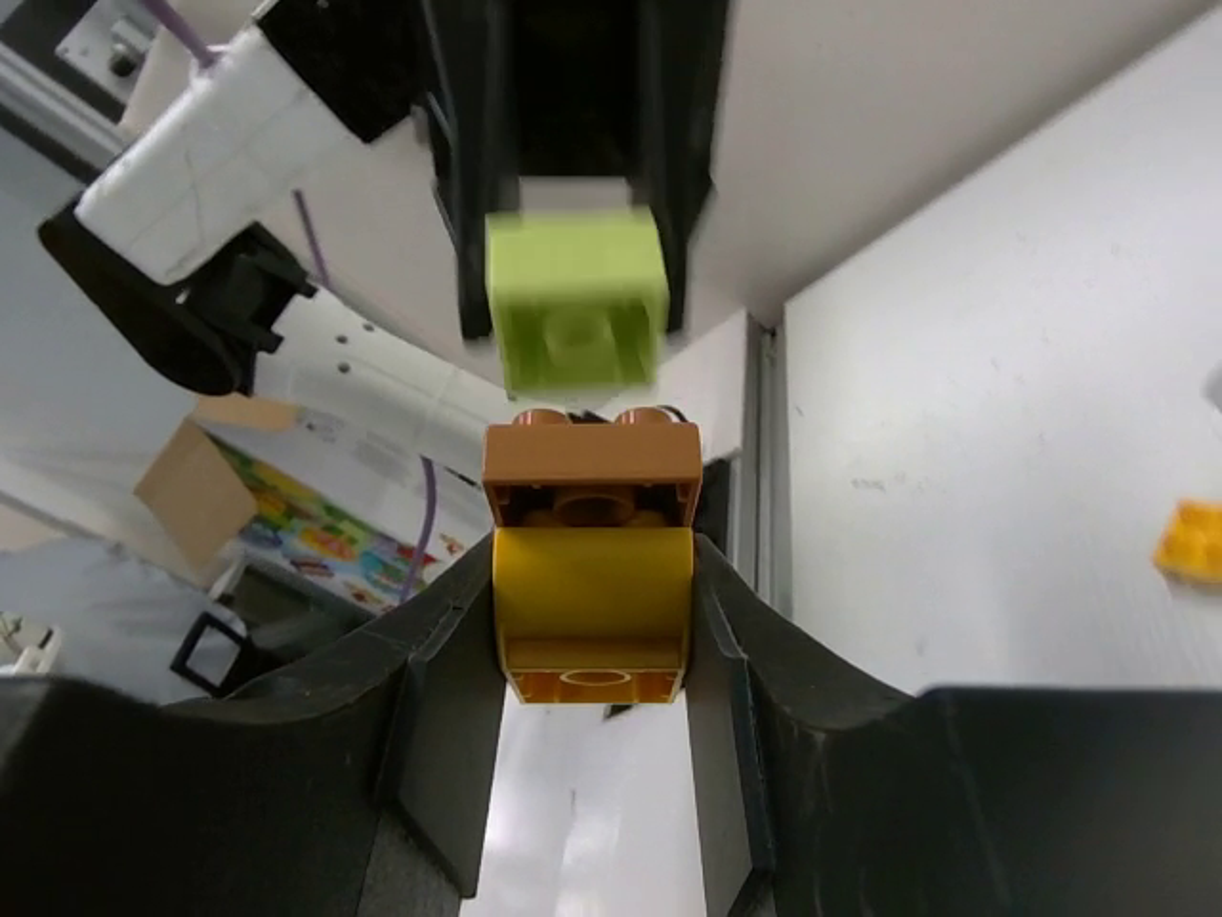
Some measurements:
Prompt: Which direction, right or left, would a robot push the green lego near 579,297 to get it to the yellow lego near 1190,549?
Response: Right

Prompt: Is the green lego near 579,297 too wide to go between the gripper's fingers at their full opening of 50 mm?
Response: No

Prompt: hey, quick one: if someone slid the yellow lego near 1190,549 over to the green lego near 579,297, would it be getting closer to the camera or farther from it?
Response: Closer

Prompt: In the frame, which way do you look from the yellow lego near 1190,549 to find the green lego near 579,297: down or up?
Response: Up

